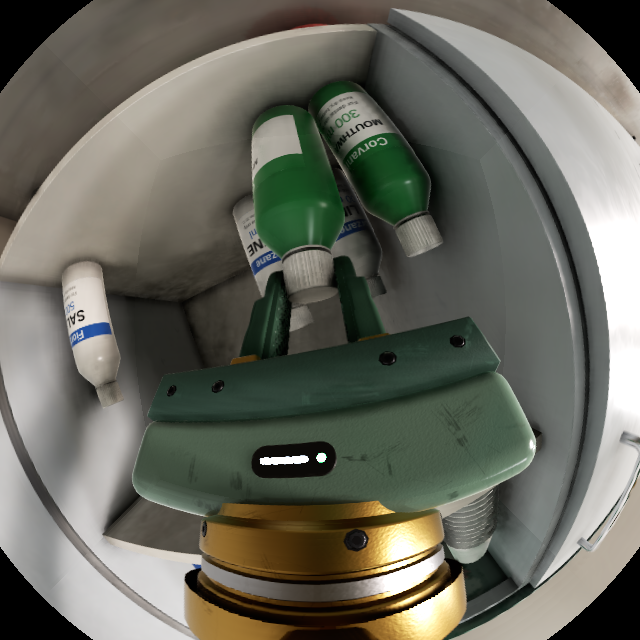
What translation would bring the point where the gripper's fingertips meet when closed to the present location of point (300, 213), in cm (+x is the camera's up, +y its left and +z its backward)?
(3.1, 0.6, 2.9)

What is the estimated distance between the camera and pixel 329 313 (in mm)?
588

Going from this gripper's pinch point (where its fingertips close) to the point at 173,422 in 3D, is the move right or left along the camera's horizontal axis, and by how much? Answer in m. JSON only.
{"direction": "left", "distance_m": 0.040}

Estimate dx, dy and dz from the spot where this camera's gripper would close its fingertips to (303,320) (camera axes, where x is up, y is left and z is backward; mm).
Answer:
(-28, 15, -141)

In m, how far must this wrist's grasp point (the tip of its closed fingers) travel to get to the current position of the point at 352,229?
0.157

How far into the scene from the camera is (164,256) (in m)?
0.317

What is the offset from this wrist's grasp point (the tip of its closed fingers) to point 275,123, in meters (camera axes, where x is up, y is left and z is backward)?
(0.122, 0.029, 0.016)

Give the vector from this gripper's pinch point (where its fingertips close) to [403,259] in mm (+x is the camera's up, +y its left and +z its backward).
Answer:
(47, -108, -122)

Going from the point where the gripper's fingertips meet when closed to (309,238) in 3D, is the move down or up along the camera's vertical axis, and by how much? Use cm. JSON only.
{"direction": "up", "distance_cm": 1.8}

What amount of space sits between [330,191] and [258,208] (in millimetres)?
45

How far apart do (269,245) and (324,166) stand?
65 millimetres

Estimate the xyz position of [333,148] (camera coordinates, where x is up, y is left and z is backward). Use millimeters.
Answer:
(141, -11, -159)

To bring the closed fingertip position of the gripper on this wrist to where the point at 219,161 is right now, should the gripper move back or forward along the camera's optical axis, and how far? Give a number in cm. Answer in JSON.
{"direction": "forward", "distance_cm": 3.9}

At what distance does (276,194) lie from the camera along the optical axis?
0.398ft

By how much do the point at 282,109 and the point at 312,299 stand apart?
16.3cm

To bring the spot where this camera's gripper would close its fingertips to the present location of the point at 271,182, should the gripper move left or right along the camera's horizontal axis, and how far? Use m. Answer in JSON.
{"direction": "left", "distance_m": 0.024}

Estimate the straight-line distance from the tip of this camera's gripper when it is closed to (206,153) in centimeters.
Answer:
16.9

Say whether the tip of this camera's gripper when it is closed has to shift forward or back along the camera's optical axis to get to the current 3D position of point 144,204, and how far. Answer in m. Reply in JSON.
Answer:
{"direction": "forward", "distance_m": 0.037}

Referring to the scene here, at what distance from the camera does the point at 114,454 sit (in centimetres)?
20.5

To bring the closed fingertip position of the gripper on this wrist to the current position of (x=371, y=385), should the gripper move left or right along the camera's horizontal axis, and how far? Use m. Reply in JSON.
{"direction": "right", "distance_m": 0.018}
